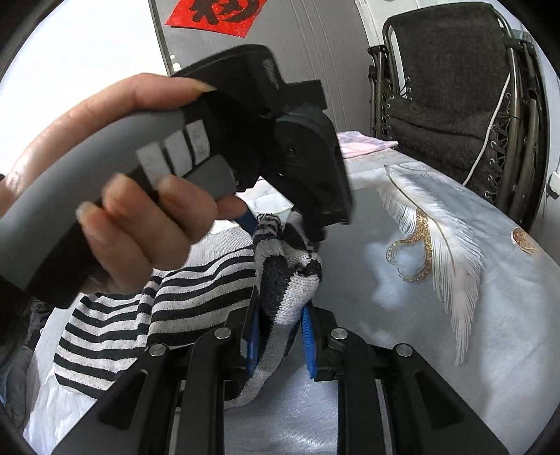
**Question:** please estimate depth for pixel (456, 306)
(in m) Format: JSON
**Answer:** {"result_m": 0.140}

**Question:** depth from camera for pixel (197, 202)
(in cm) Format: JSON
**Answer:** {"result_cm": 7.9}

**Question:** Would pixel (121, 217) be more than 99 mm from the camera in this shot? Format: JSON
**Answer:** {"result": false}

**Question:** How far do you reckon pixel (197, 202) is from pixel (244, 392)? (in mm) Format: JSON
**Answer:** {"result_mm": 123}

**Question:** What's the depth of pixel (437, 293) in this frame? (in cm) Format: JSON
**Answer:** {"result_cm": 15.9}

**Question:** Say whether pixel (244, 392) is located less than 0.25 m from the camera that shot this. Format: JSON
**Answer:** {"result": true}

